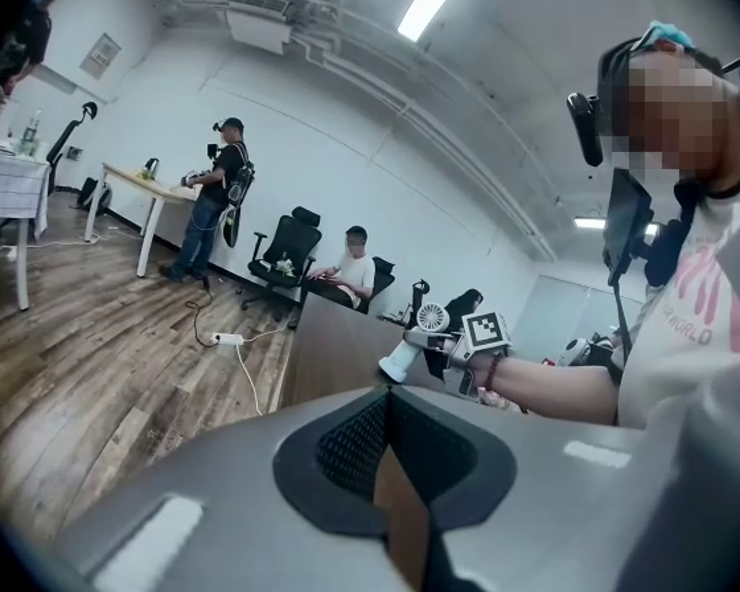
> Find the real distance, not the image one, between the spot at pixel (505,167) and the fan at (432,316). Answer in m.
Around 3.74 m
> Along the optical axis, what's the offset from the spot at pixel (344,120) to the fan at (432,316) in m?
Around -1.64 m
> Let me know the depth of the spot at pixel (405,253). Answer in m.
Around 2.69 m
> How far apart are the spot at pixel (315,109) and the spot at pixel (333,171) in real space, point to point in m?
Around 0.90 m
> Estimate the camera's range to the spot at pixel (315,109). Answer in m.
Around 1.90 m
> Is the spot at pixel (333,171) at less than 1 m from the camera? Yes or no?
No
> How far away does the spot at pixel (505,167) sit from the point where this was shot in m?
Around 2.53 m
